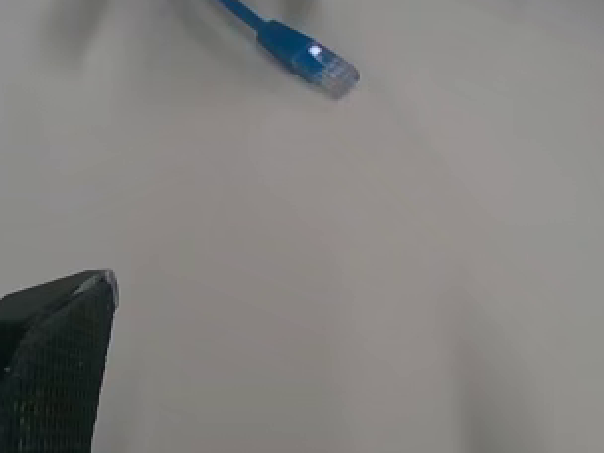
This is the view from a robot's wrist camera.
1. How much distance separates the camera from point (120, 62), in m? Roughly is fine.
0.28 m.
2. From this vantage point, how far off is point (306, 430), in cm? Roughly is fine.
That's 17 cm.
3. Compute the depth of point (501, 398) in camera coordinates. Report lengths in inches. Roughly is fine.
7 in.
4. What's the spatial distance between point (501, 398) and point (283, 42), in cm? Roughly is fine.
I'd say 14 cm.
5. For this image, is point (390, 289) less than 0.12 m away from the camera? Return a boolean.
false
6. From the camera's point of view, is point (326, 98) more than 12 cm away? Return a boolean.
true
